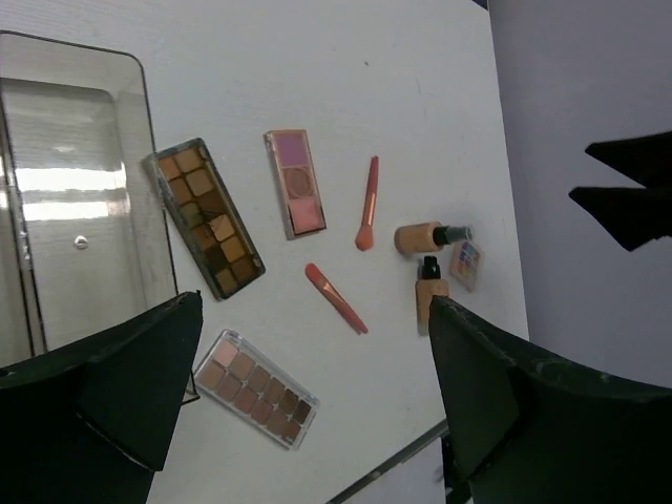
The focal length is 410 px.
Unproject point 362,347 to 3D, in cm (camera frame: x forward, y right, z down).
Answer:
(47.1, 4.0, 10.4)

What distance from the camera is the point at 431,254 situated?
576 millimetres

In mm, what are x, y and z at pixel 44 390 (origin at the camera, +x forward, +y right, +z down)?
(69, -48, 23)

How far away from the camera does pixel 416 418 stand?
531 mm

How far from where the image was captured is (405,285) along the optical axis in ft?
1.750

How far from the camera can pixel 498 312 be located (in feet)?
2.318

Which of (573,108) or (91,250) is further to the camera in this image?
(573,108)

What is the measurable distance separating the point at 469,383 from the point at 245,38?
388 millimetres

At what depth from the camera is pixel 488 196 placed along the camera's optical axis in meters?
0.709

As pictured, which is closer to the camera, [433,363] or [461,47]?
[433,363]

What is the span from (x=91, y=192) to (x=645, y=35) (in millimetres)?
828

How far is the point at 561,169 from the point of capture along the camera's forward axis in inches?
30.05

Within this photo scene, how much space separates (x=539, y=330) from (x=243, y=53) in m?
0.754

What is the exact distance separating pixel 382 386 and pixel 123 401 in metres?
0.430

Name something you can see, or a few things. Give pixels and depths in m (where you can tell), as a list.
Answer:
- clear-cased palette (254, 390)
- brown palette (211, 217): 0.349 m

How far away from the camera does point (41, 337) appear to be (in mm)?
266

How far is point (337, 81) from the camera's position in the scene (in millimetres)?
471

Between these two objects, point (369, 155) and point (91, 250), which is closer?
point (91, 250)
